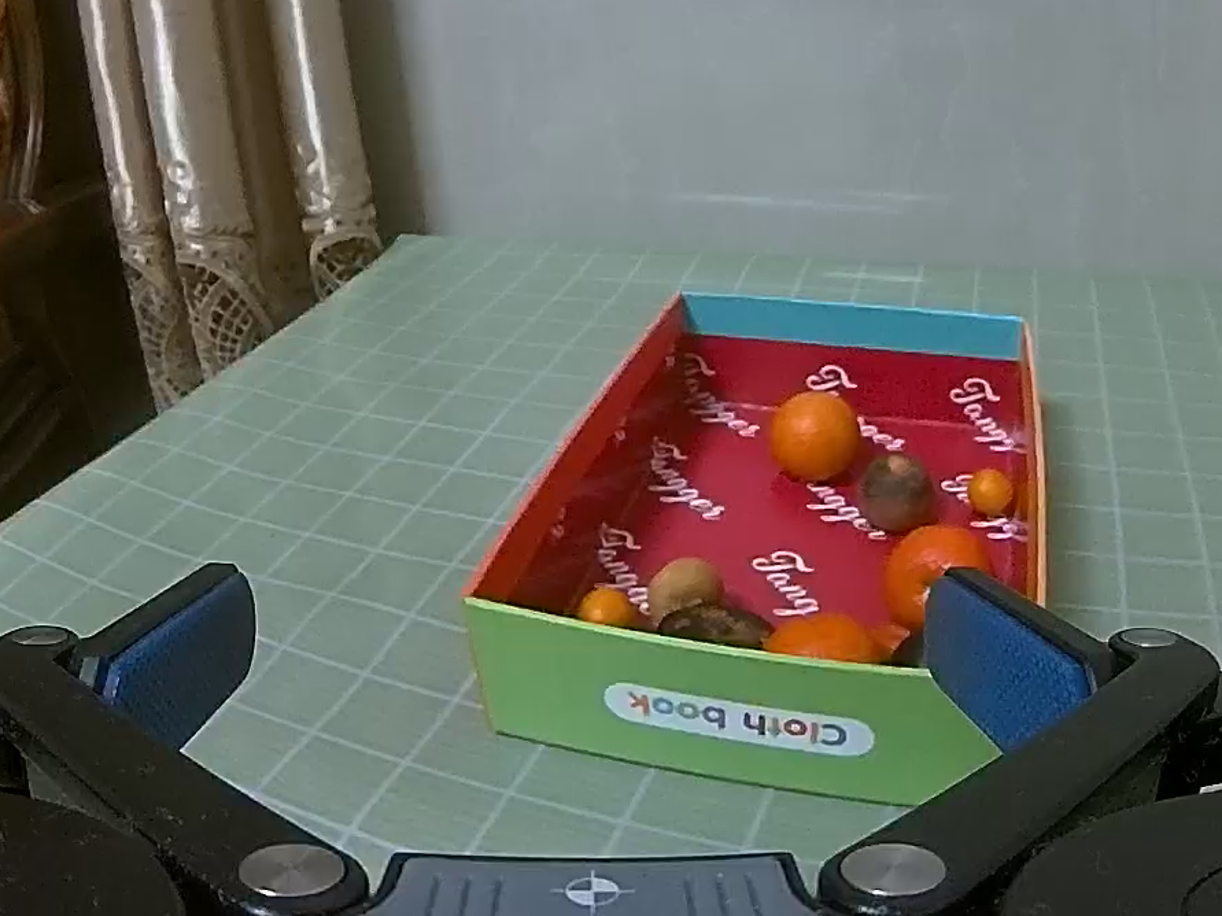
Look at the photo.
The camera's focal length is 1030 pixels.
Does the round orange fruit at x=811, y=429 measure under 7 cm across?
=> Yes
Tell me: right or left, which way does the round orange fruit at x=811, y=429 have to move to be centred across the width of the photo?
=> Left
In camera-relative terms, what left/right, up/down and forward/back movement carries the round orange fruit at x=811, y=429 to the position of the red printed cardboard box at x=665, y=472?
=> Left: 5.9 cm, down: 2.2 cm, forward: 3.2 cm
